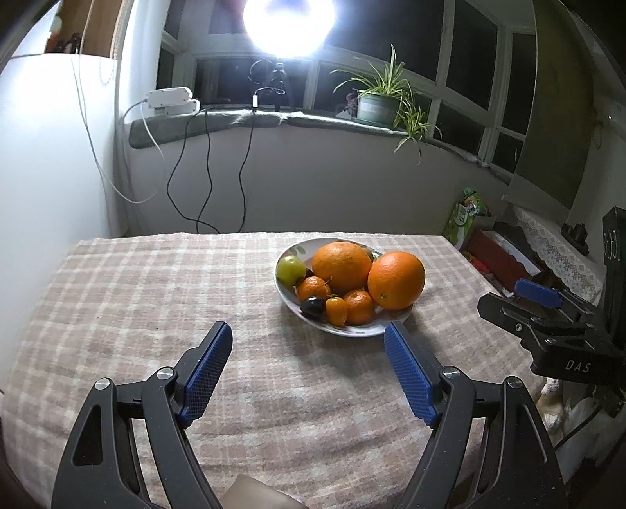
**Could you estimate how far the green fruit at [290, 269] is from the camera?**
26.4 cm

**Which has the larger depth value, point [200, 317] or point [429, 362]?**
point [200, 317]

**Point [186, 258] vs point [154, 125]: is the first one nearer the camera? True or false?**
true

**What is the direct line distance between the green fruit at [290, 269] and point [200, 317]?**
11.8 cm

